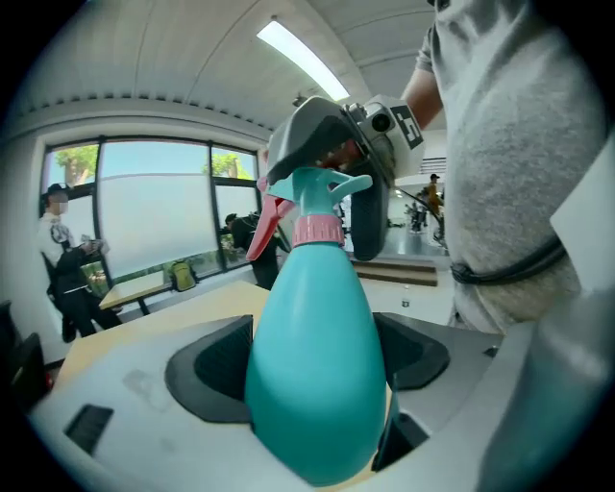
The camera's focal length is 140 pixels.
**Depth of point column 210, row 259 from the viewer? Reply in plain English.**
The camera is separated from point column 210, row 259 by 205.8 centimeters.

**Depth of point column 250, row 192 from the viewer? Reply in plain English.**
The camera is separated from point column 250, row 192 by 256.3 centimeters.

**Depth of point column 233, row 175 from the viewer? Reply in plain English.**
The camera is separated from point column 233, row 175 by 229.2 centimeters.

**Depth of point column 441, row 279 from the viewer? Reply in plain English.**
The camera is separated from point column 441, row 279 by 173.1 centimeters.

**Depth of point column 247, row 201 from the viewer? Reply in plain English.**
The camera is separated from point column 247, row 201 by 253.2 centimeters.

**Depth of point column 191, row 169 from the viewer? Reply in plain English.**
The camera is separated from point column 191, row 169 by 169.5 centimeters.

